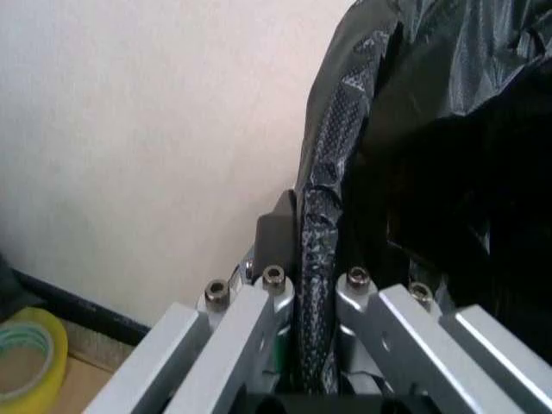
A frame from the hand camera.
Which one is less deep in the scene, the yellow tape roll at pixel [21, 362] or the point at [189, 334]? The point at [189, 334].
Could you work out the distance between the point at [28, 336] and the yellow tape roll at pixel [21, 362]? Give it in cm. 2.7 centimeters.
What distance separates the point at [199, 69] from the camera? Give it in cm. 35.8 centimeters.
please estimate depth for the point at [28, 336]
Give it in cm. 41.6 centimeters.
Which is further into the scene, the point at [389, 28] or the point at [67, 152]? The point at [67, 152].
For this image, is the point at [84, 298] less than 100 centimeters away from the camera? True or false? True.
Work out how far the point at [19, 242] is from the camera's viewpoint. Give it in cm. 47.4 centimeters.
